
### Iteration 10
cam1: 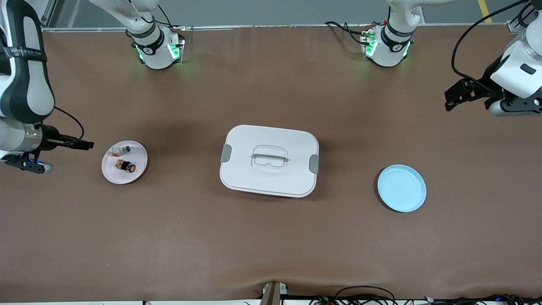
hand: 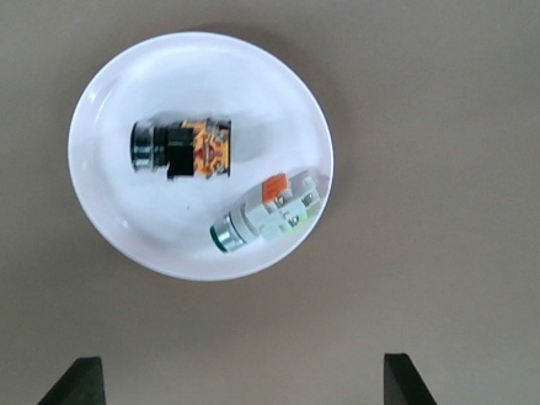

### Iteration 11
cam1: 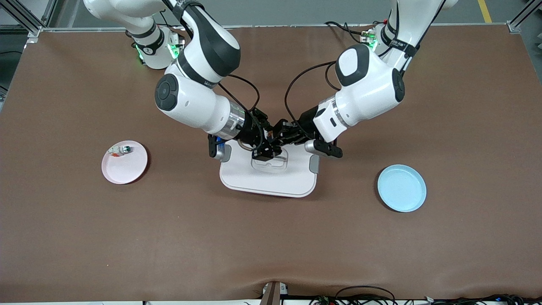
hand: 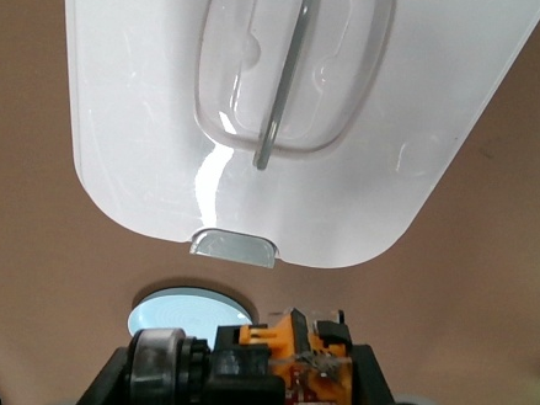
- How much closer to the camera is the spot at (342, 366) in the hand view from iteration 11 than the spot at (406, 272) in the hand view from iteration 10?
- 10.1 in.
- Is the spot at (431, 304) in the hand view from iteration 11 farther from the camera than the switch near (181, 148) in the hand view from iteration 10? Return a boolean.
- True
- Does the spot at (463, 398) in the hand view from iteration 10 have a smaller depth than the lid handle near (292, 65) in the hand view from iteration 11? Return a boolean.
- False
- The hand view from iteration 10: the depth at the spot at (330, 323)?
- Around 16.3 in.
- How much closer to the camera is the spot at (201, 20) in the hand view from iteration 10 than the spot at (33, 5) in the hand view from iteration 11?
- 3.3 in.
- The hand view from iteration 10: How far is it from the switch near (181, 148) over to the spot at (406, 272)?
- Around 8.3 in.
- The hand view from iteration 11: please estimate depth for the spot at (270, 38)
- Around 9.9 in.
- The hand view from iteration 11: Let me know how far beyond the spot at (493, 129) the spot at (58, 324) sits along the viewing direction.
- Around 11.0 in.
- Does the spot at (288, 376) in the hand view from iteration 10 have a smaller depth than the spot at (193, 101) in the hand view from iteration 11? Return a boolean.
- False
